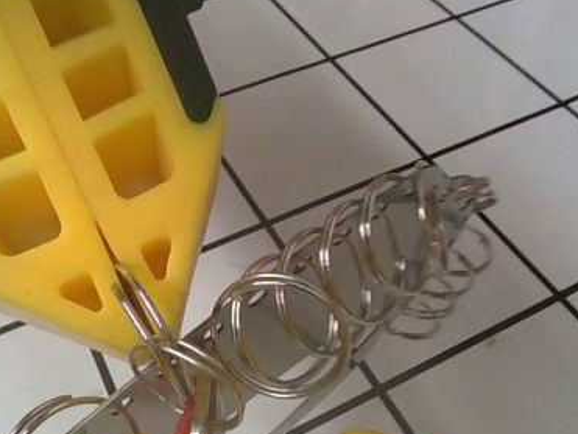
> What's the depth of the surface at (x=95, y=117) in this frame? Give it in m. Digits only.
0.090
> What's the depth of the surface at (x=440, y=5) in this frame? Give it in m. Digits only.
0.445
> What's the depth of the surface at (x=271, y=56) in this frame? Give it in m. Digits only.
0.398
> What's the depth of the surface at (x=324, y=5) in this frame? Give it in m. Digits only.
0.438
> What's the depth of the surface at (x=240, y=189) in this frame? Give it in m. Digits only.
0.326
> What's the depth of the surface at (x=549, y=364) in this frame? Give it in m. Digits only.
0.271
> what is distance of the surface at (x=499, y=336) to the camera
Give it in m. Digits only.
0.278
